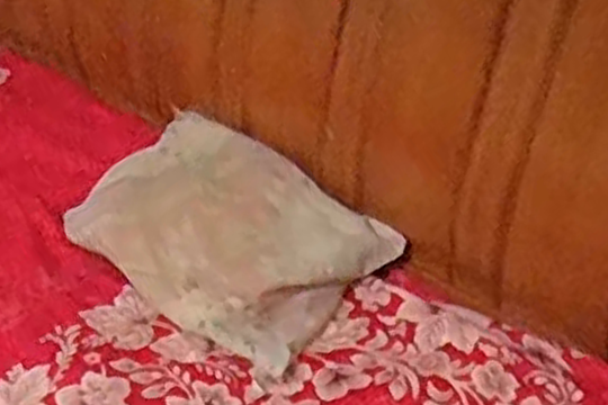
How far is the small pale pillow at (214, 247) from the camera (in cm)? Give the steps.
Endpoints: (118, 161), (335, 312)
Actual span ~ 30.4 cm
Apparent span = sqrt((335 - 118)**2 + (312 - 161)**2) = 264 px
Focal length ~ 890 px
Depth = focal length * actual span / apparent span = 890 * 30.4 / 264 = 102.5 cm
